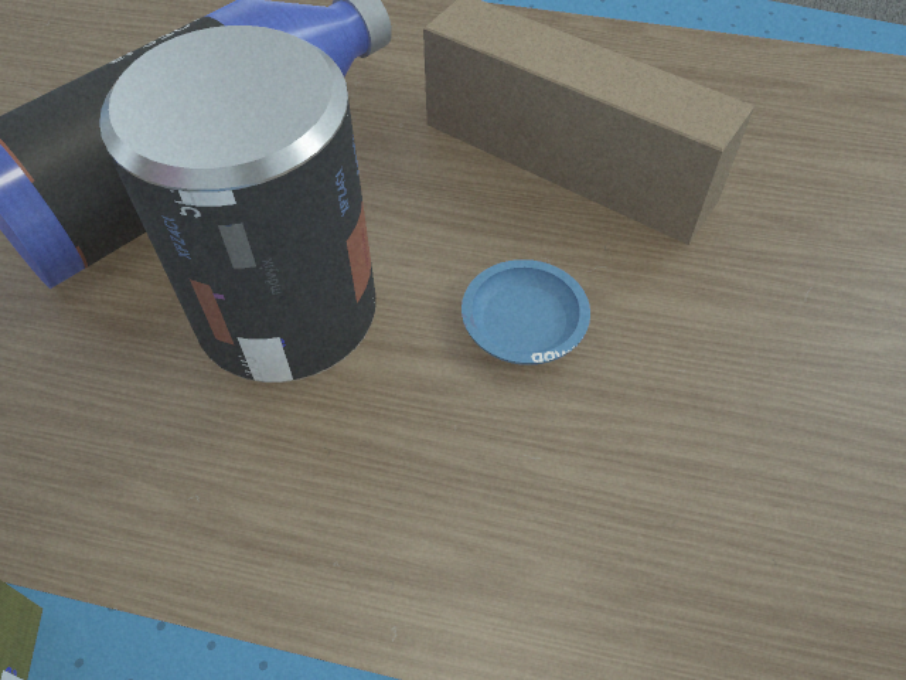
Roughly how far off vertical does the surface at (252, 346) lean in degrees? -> 0
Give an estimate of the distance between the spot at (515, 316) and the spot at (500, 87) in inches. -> 4
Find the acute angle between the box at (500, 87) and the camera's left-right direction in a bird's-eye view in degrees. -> 34
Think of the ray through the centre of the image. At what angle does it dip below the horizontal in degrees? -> 55
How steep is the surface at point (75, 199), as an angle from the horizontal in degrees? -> 63
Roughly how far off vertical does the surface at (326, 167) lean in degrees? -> 0
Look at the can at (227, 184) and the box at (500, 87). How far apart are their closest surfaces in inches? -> 3
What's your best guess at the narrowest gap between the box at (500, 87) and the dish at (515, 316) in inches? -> 2
